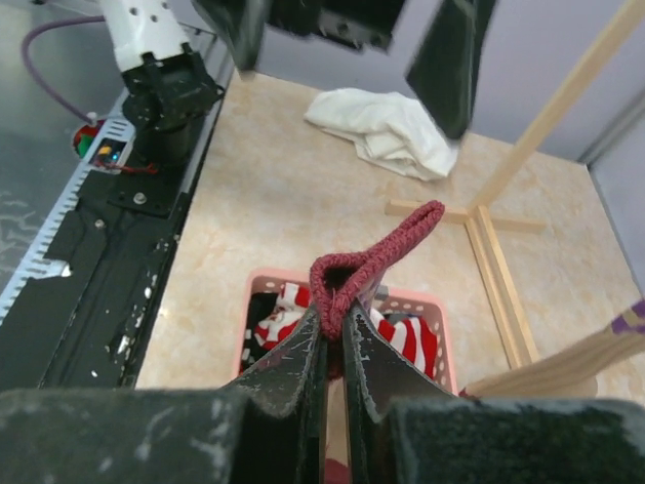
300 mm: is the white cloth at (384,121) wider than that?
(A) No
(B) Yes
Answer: (A)
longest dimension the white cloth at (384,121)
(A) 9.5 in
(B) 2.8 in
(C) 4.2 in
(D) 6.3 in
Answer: (A)
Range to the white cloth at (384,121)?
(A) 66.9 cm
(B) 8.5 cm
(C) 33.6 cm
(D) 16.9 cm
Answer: (A)
